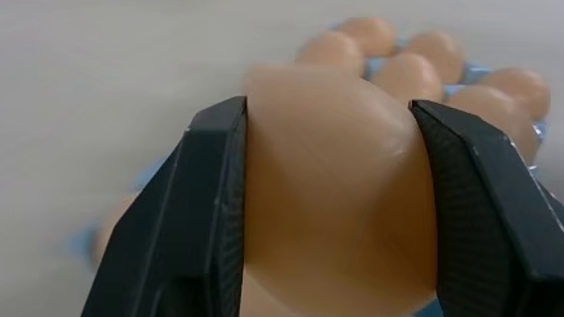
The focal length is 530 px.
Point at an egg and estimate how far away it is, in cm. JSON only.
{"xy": [408, 75], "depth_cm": 27.8}
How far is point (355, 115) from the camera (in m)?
0.091
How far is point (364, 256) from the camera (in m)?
0.083
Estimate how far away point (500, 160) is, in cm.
7.3
